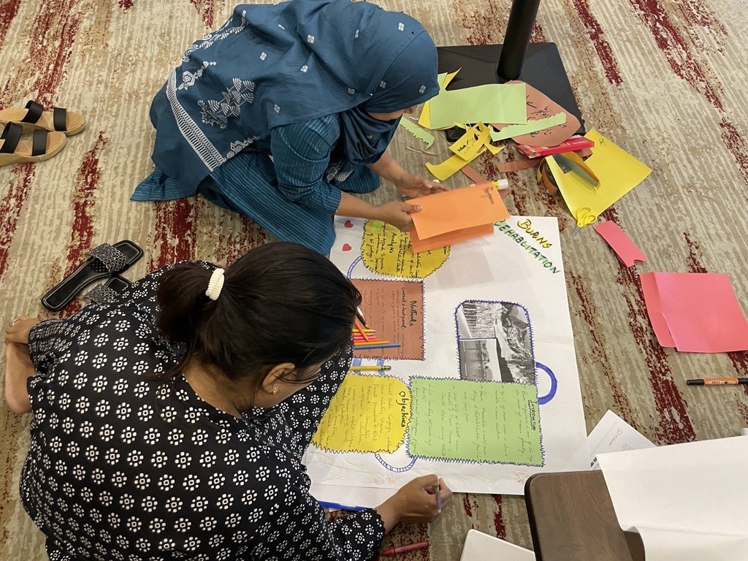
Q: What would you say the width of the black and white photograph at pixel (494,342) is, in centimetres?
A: 17.8 centimetres
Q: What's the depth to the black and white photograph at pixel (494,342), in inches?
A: Looks like 68.3 inches.
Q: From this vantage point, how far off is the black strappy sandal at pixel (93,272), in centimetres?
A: Its depth is about 185.0 centimetres.
